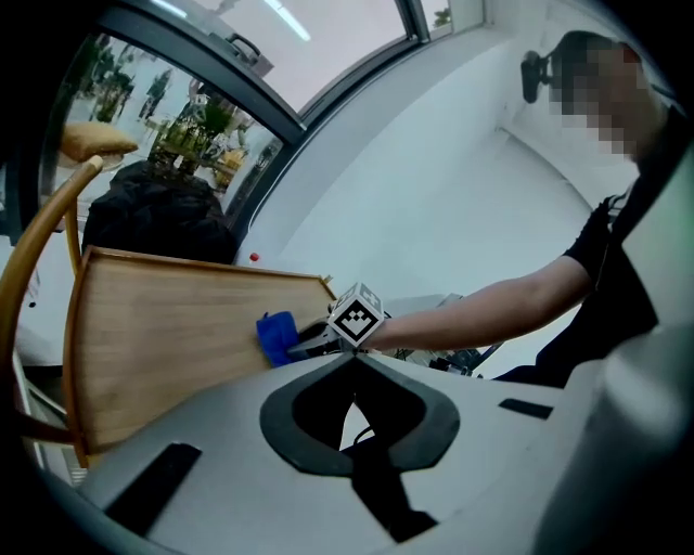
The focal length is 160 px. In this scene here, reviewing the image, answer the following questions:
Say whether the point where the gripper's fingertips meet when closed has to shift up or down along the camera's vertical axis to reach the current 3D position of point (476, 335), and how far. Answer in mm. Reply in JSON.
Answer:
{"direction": "down", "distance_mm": 41}

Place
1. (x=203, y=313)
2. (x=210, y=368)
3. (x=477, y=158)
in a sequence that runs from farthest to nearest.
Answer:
(x=477, y=158) > (x=203, y=313) > (x=210, y=368)

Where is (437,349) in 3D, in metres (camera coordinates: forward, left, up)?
(0.242, -0.148, -0.125)

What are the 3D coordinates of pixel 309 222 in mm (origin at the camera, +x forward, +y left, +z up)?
(527, 133, 177)

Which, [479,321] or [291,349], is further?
[291,349]

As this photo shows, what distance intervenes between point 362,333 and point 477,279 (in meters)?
1.250

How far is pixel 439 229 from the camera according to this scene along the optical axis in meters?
1.153

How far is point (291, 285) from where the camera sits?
0.481 metres

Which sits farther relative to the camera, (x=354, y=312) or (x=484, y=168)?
(x=484, y=168)

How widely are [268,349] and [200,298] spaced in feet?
0.526

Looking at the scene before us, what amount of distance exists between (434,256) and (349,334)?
3.812 feet

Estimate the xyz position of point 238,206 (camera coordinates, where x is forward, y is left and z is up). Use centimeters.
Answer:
(65.2, 52.3, 32.5)

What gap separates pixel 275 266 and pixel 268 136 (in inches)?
25.26

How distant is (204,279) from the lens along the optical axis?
0.882 feet

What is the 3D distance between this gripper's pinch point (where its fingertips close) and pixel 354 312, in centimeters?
13.0

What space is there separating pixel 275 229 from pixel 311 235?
0.135 metres

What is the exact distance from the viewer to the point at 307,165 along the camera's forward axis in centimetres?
50.9

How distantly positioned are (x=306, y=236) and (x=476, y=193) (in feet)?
4.442

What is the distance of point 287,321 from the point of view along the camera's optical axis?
0.306 metres

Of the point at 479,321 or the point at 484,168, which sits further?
the point at 484,168

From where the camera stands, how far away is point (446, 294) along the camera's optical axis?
45.16 inches

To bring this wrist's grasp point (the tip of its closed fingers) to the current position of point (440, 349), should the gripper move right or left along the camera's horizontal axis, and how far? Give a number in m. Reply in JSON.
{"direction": "right", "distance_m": 0.145}

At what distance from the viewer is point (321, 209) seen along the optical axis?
0.516 metres

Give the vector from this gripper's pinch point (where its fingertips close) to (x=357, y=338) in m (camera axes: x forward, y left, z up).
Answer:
(0.135, -0.004, -0.045)

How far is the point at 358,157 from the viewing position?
17.38 inches

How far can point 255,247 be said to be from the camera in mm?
604

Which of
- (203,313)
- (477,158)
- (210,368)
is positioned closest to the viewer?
(210,368)
